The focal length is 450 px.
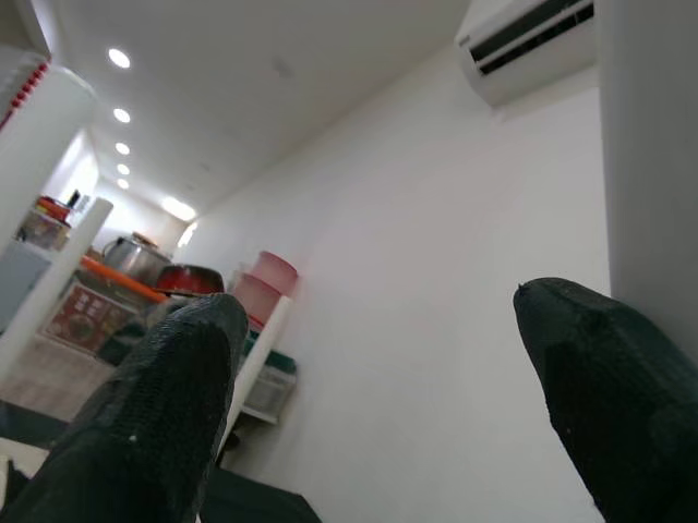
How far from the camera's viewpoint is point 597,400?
0.07 meters

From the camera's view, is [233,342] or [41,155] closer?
[233,342]

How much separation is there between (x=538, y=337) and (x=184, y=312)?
2.58 inches

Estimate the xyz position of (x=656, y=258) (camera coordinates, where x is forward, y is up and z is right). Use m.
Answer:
(0.078, 0.003, 0.052)

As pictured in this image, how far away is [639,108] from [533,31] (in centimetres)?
114.4

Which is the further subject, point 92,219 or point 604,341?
point 92,219

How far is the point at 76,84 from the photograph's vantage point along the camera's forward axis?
27.3 centimetres

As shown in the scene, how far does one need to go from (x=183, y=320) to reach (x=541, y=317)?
0.211 feet

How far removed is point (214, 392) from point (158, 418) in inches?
0.60

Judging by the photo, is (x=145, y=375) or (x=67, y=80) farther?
(x=67, y=80)

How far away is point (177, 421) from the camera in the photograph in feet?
0.21

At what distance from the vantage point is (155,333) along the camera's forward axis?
0.07m

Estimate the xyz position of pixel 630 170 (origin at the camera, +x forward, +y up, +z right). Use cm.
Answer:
(8.0, 1.8, 4.9)

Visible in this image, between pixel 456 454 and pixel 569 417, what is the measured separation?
802 millimetres

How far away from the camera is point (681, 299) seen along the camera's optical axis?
72 millimetres

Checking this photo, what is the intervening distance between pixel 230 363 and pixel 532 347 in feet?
0.19

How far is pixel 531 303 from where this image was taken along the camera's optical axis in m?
0.09

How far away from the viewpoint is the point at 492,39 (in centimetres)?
109.8

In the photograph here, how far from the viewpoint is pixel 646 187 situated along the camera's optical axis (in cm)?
7.8

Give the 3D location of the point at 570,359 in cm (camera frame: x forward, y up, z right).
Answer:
(7.4, -1.4, 3.5)

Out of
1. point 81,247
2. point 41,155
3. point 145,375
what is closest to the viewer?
point 145,375

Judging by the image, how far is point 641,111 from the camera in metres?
0.08

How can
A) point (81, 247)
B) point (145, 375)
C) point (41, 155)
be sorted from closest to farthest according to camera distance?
point (145, 375) → point (41, 155) → point (81, 247)
